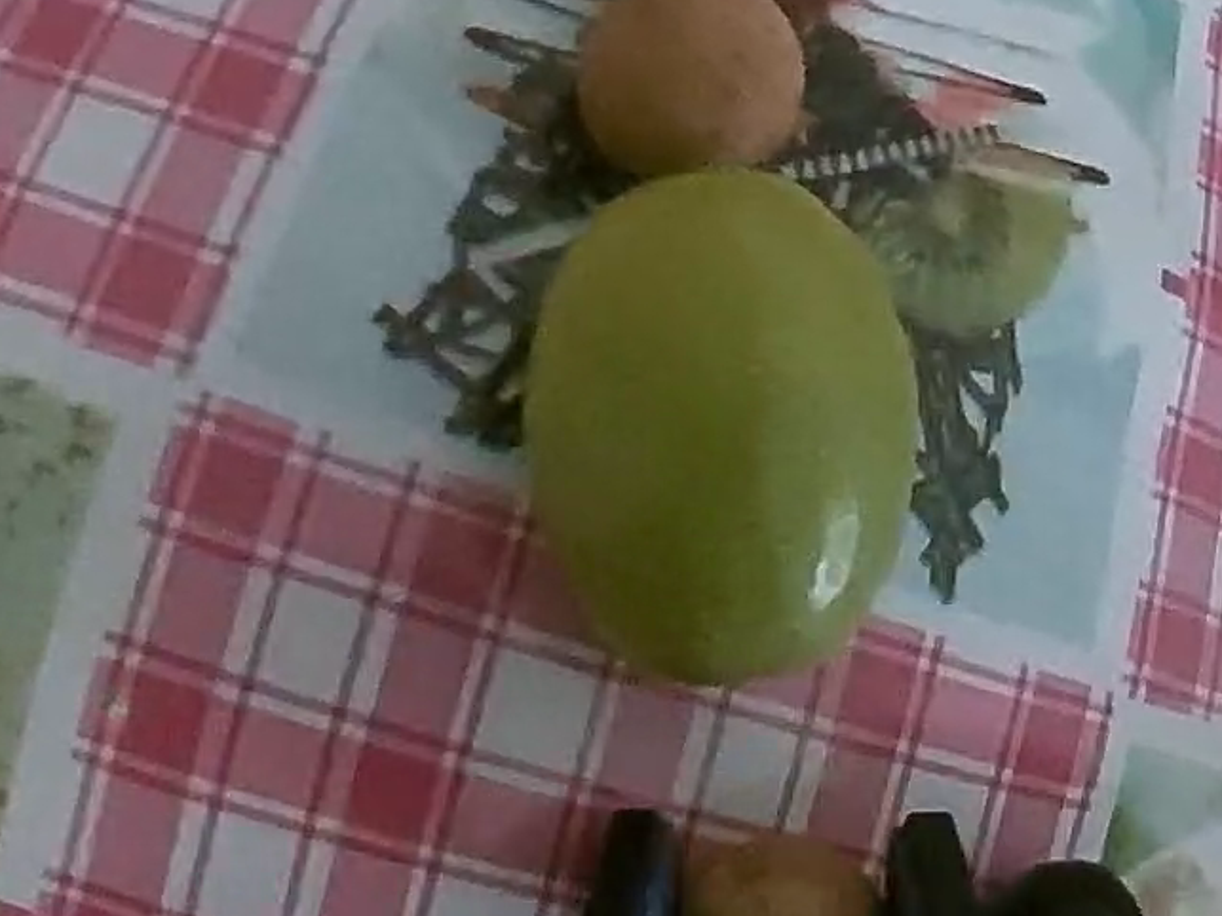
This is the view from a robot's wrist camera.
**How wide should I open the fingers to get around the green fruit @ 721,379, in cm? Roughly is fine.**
4

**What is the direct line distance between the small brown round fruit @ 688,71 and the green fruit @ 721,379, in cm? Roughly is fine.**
4

